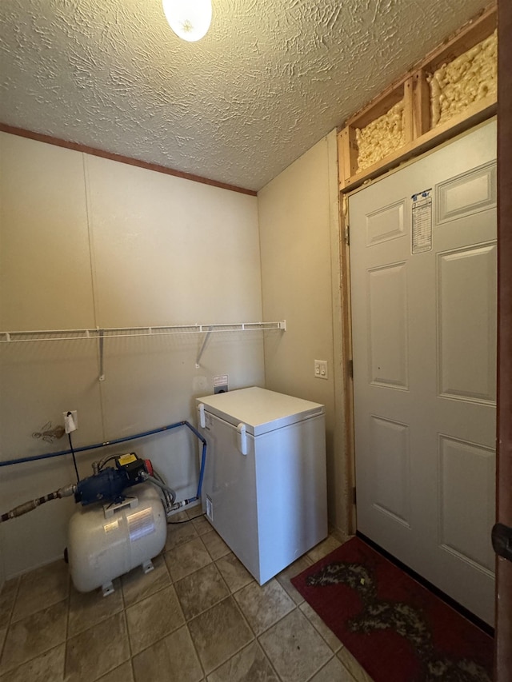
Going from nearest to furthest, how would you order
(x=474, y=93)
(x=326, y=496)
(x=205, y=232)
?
(x=474, y=93) < (x=326, y=496) < (x=205, y=232)

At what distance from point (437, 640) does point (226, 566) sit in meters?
1.05

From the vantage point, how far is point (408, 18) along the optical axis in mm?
1039

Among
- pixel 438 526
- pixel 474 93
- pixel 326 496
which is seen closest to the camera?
pixel 474 93

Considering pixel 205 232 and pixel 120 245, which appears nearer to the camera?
pixel 120 245

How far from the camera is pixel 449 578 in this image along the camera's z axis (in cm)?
127

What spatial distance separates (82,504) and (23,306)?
1163 millimetres

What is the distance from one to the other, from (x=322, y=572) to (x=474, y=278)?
67.1 inches

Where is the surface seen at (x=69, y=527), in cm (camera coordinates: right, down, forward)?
(-99, 98, 139)

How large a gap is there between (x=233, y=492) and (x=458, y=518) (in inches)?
44.9

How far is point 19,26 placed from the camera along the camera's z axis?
3.25 ft

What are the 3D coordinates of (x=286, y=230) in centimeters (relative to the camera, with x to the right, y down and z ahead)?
(23, -86, 204)

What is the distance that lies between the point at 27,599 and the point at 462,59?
334cm

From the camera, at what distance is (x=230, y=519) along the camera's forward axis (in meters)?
1.62

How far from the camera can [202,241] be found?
208 cm

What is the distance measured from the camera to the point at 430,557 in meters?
1.34

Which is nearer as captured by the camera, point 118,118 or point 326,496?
point 118,118

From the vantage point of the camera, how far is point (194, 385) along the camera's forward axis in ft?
6.75

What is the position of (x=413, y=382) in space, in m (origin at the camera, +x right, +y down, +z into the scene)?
(0.82, 0.22, 1.36)

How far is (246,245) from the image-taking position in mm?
2287

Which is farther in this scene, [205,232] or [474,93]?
[205,232]

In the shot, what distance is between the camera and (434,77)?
1211 millimetres

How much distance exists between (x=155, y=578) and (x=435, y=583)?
149 centimetres
